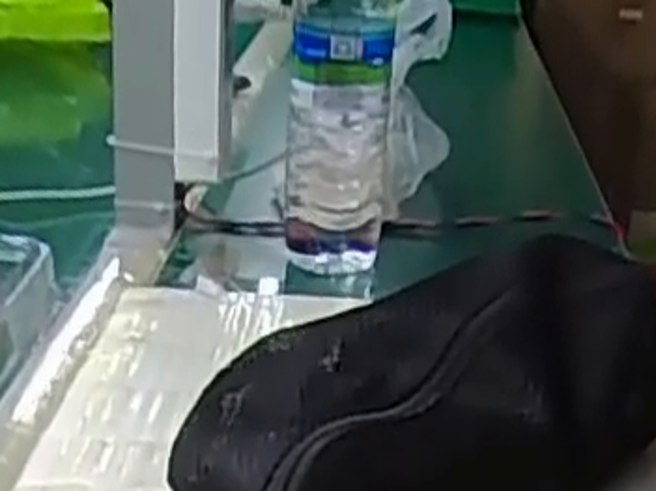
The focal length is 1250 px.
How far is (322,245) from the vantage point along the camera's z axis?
77.1 cm

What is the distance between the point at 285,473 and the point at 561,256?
18.4cm

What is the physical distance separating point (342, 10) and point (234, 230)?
17.5 centimetres

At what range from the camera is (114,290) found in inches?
28.12

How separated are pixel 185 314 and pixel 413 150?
11.14 inches

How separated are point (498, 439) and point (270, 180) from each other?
1.424 feet

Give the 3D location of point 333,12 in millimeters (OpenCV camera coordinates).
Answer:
(3, -133, 722)

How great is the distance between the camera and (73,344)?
2.175 ft

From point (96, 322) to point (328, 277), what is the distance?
6.15 inches

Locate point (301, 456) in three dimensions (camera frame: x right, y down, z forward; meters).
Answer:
(-0.009, 0.075, 0.443)

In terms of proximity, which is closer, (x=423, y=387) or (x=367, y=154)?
(x=423, y=387)

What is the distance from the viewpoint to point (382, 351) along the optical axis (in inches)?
19.96

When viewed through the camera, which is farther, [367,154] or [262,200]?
[262,200]

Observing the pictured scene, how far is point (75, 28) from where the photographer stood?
1.308m

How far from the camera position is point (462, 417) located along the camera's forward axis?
482 mm

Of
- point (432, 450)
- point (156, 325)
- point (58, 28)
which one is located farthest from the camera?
point (58, 28)

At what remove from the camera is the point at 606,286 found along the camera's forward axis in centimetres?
54.6

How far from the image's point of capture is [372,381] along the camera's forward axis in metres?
0.496

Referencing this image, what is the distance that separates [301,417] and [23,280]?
275 millimetres

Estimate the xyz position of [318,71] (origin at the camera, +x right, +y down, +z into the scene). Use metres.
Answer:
(-0.005, -0.099, 0.722)

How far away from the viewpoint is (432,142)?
0.936 metres

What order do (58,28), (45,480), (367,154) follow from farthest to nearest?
(58,28), (367,154), (45,480)

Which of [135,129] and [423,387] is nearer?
[423,387]
